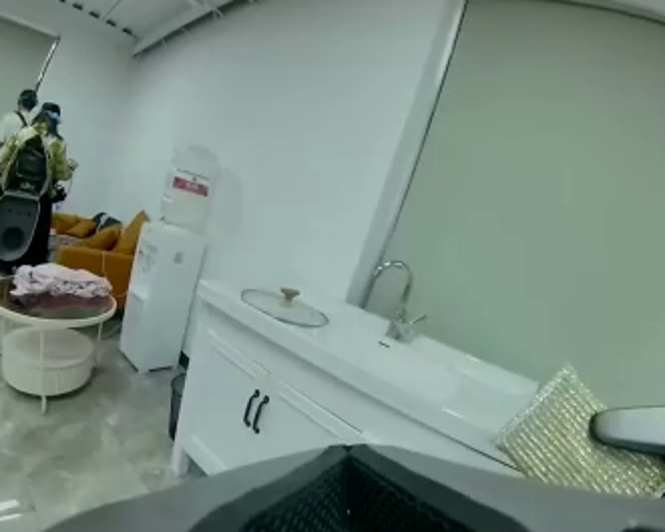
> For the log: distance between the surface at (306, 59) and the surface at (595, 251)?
1.70 metres
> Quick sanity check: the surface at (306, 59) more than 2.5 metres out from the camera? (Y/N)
N
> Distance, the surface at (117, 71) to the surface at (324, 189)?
4.03 metres
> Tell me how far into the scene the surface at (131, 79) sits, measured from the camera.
3.37 metres
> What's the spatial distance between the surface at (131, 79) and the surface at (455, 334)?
4.79 metres
